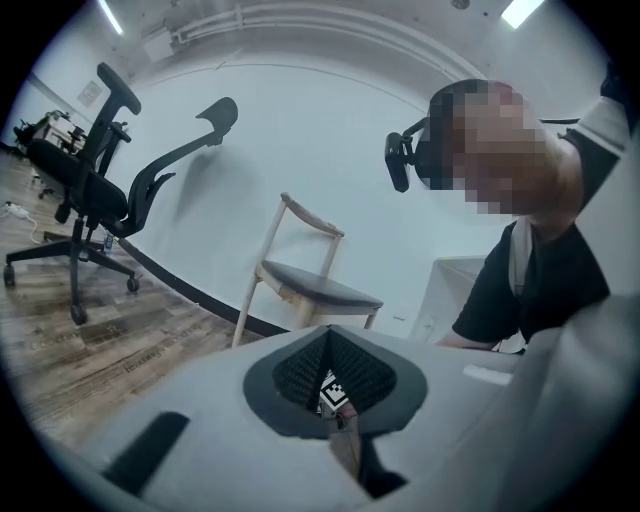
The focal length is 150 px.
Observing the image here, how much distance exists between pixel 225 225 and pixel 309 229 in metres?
0.49

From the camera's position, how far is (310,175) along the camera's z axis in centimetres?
82.8

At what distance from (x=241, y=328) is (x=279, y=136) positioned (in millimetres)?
1117

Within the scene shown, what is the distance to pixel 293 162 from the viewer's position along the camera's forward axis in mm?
827

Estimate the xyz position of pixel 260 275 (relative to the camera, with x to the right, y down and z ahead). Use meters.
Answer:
(-0.206, 0.074, 0.475)

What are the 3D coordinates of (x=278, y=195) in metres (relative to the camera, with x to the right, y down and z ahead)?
(-0.250, -0.328, 0.805)

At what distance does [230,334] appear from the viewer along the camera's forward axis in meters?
0.62

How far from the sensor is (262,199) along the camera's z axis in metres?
0.80

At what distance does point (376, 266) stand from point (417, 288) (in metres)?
0.32

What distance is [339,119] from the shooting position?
0.88 meters

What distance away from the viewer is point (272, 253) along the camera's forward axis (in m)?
0.78

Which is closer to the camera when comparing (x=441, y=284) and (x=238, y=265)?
(x=238, y=265)

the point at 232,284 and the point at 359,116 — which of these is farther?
the point at 359,116

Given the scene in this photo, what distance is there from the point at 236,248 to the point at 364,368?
0.86 m

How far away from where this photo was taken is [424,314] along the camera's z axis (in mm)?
825

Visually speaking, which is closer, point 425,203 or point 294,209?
point 294,209

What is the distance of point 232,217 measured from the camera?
2.551 ft
